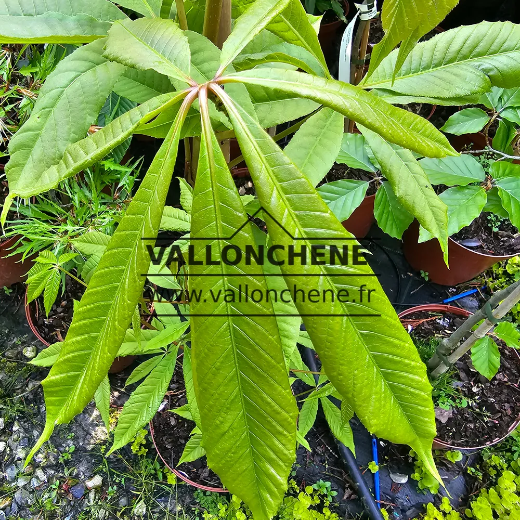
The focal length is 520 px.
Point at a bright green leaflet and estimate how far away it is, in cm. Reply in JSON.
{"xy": [332, 328], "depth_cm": 39.8}
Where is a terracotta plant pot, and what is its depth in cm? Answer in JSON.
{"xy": [436, 260], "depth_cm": 91.5}
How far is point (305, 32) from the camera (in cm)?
48.0
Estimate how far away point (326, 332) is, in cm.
39.8
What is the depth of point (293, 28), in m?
0.48
